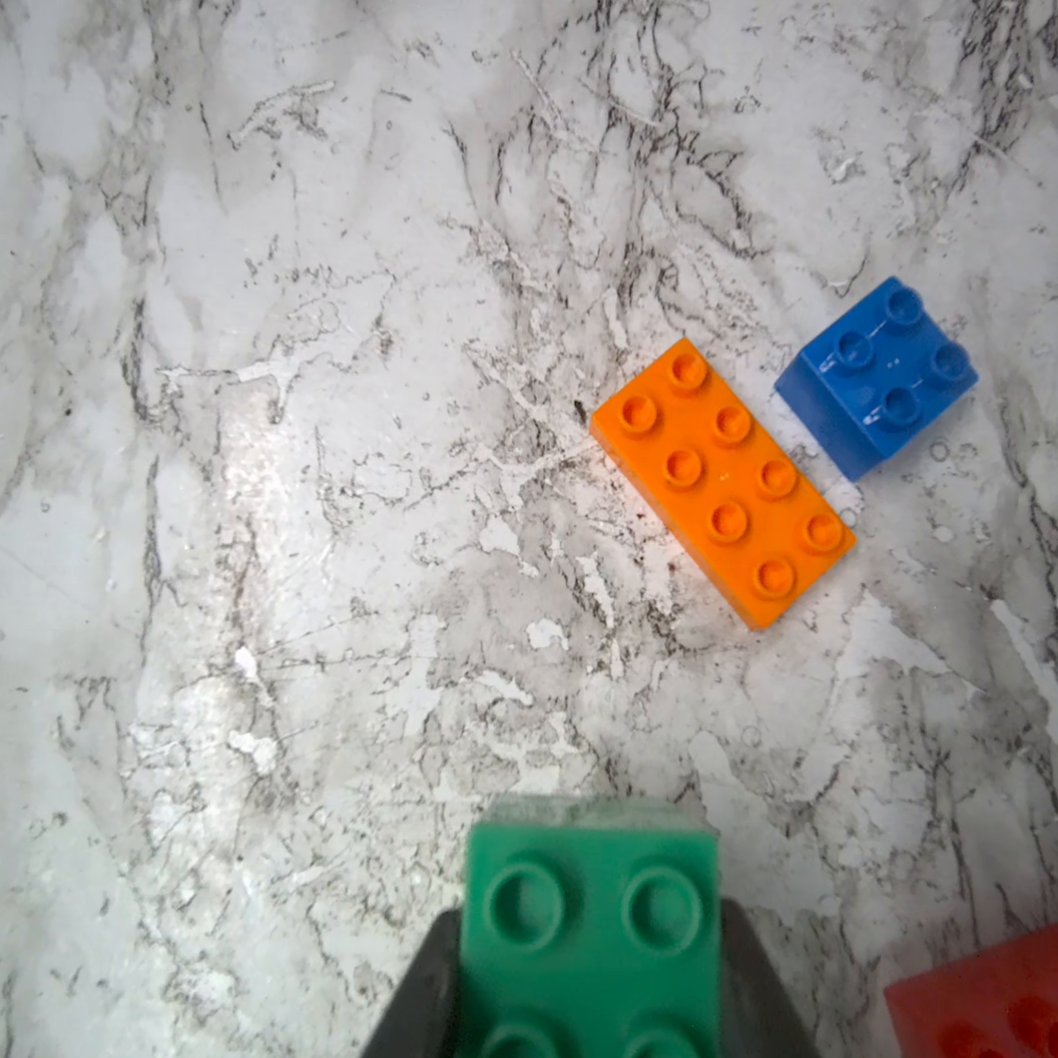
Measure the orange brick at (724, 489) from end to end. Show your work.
Actual size ≈ 5.9 cm
Edge pixels: (632, 381), (808, 587)
Apparent size = sqrt((808 - 632)^2 + (587 - 381)^2) = 271 px
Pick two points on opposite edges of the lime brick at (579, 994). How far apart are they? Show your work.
Actual size ≈ 3.0 cm
Edge pixels: (461, 994), (718, 994)
Apparent size = 718 - 461 = 257 px
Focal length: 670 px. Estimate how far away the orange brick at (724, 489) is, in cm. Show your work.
Distance = focal length * actual size / apparent size = 670 * 5.9 / 271 = 14.6 cm
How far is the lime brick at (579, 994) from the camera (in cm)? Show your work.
Distance = focal length * actual size / apparent size = 670 * 3.0 / 257 = 7.8 cm
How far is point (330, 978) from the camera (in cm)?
14.5
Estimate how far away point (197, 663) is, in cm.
15.3
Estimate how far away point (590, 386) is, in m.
0.17
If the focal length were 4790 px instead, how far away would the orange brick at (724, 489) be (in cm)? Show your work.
Distance = focal length * actual size / apparent size = 4790 * 5.9 / 271 = 104.3 cm
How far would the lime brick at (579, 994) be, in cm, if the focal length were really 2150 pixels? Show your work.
Distance = focal length * actual size / apparent size = 2150 * 3.0 / 257 = 25.1 cm
